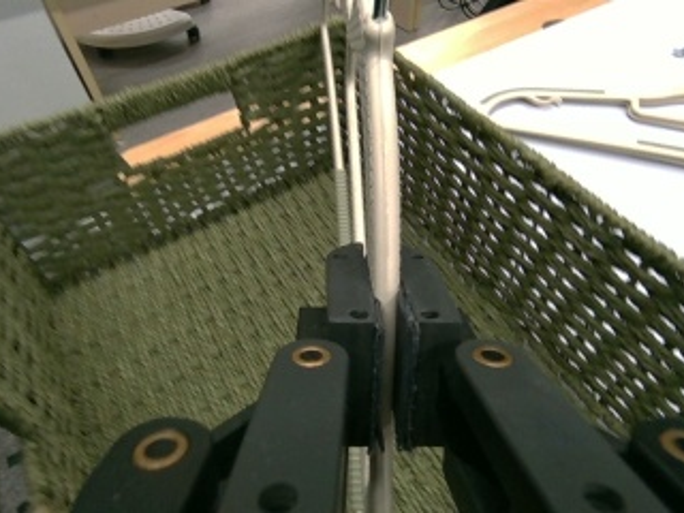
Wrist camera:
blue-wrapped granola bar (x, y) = Blue-wrapped granola bar not found.
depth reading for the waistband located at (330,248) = Not in frame.
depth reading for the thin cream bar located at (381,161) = 8.6 centimetres.
